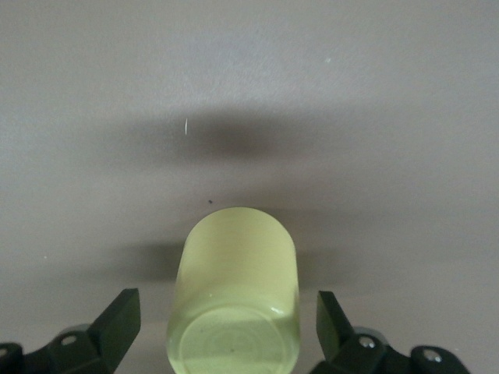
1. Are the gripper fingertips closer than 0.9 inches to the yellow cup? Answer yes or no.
No
